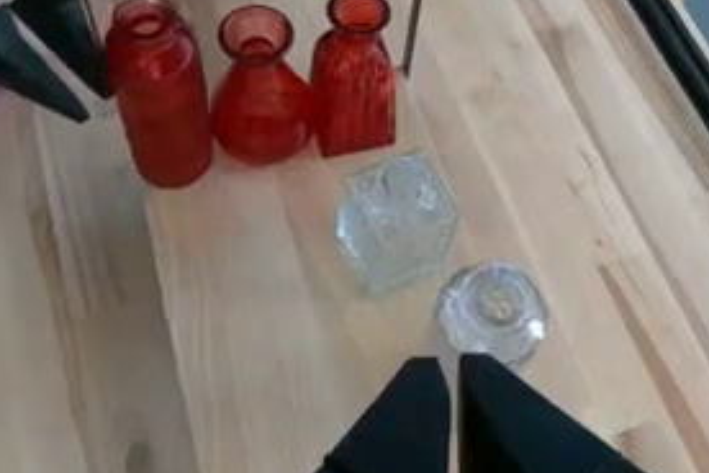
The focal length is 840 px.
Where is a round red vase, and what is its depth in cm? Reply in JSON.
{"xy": [265, 101], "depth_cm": 50.5}
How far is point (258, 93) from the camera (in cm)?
50.0
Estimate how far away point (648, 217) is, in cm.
61.5
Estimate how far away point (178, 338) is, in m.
0.50
